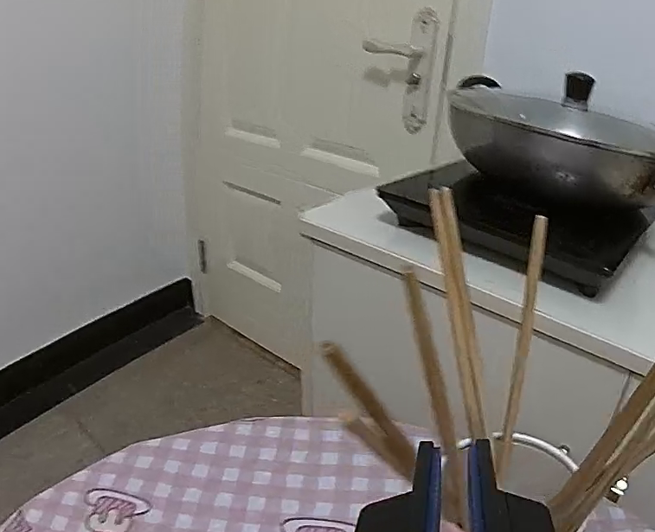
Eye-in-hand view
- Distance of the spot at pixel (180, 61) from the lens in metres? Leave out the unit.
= 1.50
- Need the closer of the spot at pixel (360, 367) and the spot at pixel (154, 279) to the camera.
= spot at pixel (360, 367)
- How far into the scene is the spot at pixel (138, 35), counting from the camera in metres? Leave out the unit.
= 1.37
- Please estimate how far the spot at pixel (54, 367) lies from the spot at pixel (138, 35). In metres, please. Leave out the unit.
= 0.99
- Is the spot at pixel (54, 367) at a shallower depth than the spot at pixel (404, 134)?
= no
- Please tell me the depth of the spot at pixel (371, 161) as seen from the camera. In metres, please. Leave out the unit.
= 1.15
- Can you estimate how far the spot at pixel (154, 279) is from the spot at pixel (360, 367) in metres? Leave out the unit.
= 1.27
